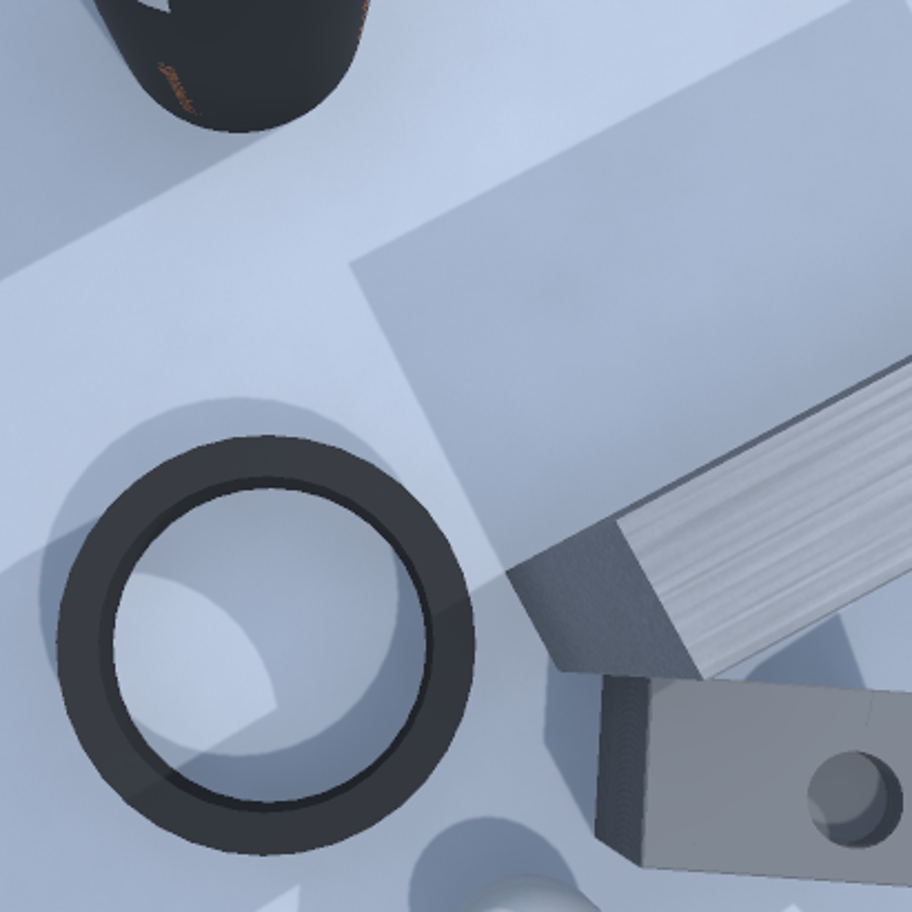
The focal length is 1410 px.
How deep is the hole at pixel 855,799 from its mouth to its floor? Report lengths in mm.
9
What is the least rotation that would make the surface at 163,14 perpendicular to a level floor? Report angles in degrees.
2
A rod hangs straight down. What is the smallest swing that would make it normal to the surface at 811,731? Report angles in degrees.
0
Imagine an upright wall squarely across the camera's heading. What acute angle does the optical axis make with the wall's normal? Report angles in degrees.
80
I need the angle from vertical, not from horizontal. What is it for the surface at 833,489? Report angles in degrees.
90
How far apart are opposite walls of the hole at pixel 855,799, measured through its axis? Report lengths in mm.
20
